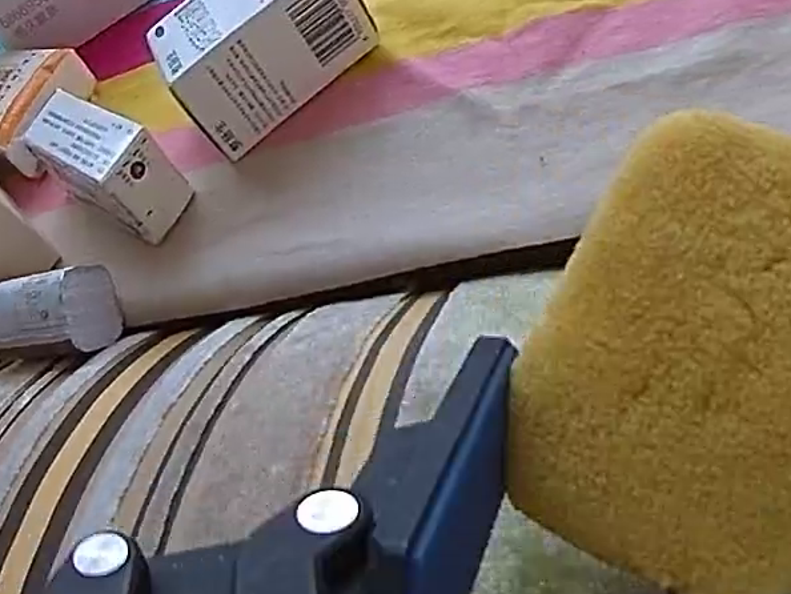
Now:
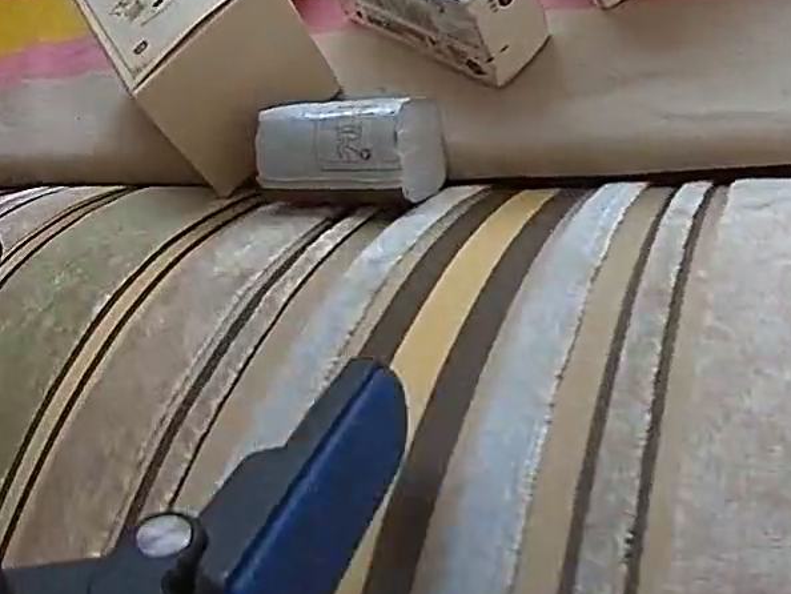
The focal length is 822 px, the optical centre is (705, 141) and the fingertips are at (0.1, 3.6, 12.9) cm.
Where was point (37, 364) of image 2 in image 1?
out of view
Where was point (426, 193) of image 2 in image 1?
[103, 343]
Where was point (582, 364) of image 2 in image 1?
[135, 490]
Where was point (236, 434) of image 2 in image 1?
out of view
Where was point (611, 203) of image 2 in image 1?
[215, 340]
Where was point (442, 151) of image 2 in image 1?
[114, 305]
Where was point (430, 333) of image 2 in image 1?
[56, 475]
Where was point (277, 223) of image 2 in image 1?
[7, 380]
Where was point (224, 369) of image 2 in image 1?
out of view
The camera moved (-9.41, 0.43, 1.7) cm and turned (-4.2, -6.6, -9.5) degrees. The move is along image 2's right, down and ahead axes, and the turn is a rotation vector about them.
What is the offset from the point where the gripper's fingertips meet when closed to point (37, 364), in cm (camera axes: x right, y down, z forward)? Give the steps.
Same point in image 1: out of view, so can't triangulate
Depth ≈ 13.9 cm
Right of the camera ≈ -15.6 cm
Down from the camera ≈ 5.2 cm
Offset = (right, down, depth) - fingertips = (-15.6, 5.2, 13.9) - (0.1, 3.6, 12.9) = (-15.7, 1.6, 1.0) cm
Would the fingertips close on that exact spot? no
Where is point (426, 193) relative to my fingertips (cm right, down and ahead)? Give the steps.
Same point in image 1: (103, 343)
Lens distortion: too large to triangulate
Depth ≈ 19.5 cm
Right of the camera ≈ -6.9 cm
Down from the camera ≈ 1.3 cm
Offset = (right, down, depth) - fingertips = (-6.9, 1.3, 19.5) - (0.1, 3.6, 12.9) = (-7.0, -2.3, 6.6) cm
Would the fingertips close on that exact spot? no
